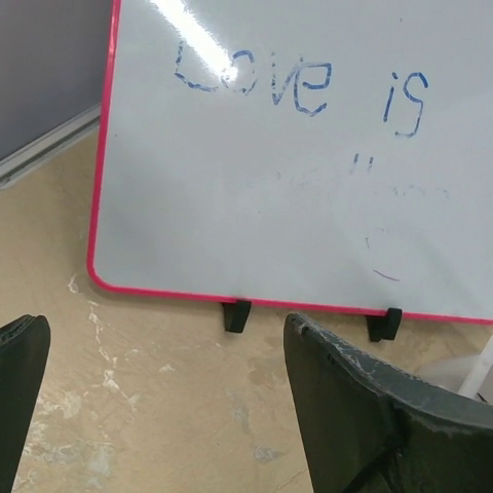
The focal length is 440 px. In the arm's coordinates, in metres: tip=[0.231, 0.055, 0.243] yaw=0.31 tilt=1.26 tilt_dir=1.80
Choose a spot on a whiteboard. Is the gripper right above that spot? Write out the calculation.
Whiteboard: pixel (348, 143)
Spot straight below the gripper: (105, 396)
Gap right in the picture ≈ 0.161 m
Gap up in the picture ≈ 0.178 m
Picture right, in the arm's axes = (cos(yaw), sin(yaw)) = (cos(0.31), sin(0.31)) = (0.952, 0.305)
Picture up, in the arm's axes = (-sin(yaw), cos(yaw)) = (-0.305, 0.952)
Move = gap right × picture right + gap up × picture up = 0.161 × (0.952, 0.305) + 0.178 × (-0.305, 0.952) = (0.099, 0.219) m
Target = tip + move = (0.231, 0.055) + (0.099, 0.219) = (0.330, 0.274) m
Length of the move = √(0.099² + 0.219²) = 0.240 m
Lined up (within 0.02 m)? 0.240 ≥ 0.02, so no
